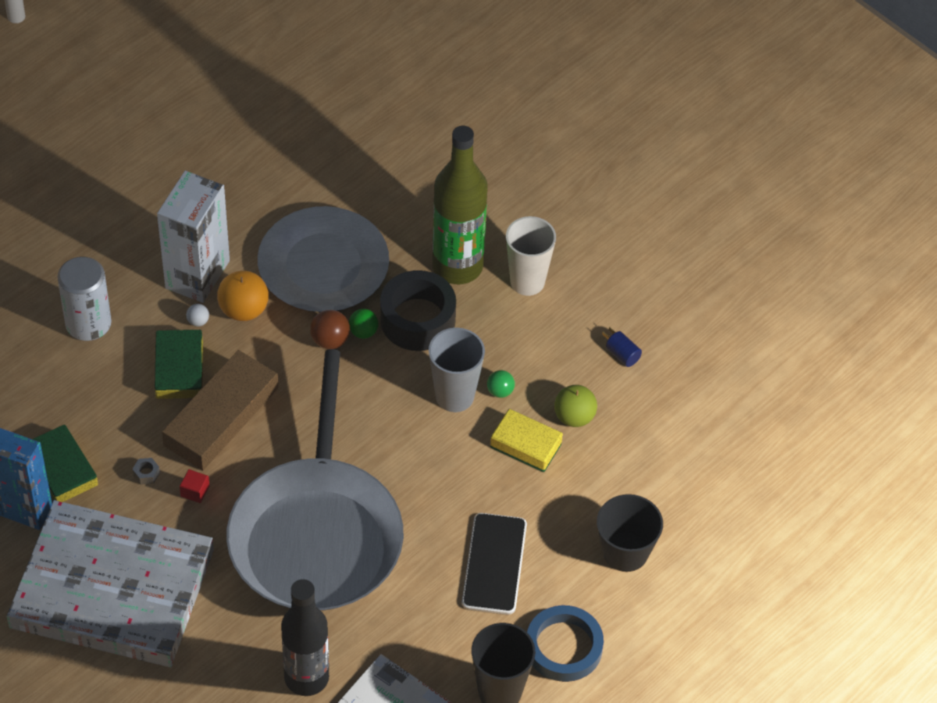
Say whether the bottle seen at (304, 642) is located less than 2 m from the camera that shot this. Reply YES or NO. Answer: NO.
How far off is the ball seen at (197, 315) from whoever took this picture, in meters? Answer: About 3.82 m.
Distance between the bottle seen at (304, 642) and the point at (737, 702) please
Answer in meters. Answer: About 0.59 m.
